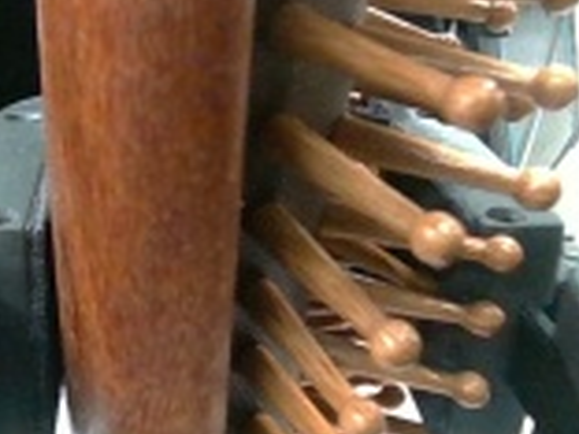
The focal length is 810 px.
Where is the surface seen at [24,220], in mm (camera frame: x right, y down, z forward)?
(-27, 0, 78)

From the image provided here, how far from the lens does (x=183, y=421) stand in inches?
3.09

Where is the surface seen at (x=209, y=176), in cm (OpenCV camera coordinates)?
(-0.7, -0.3, 6.6)

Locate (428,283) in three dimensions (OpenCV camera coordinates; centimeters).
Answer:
(1.4, 0.7, 8.8)

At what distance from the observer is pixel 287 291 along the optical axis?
0.085 m

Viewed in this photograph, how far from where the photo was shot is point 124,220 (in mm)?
66

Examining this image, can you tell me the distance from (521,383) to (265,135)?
0.038m

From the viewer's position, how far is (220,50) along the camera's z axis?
61 millimetres

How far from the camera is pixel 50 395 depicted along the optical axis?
8.5 centimetres

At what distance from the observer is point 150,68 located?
2.34 inches

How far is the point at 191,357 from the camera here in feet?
0.245

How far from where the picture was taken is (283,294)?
0.085 metres

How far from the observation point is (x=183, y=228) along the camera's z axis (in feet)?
0.221
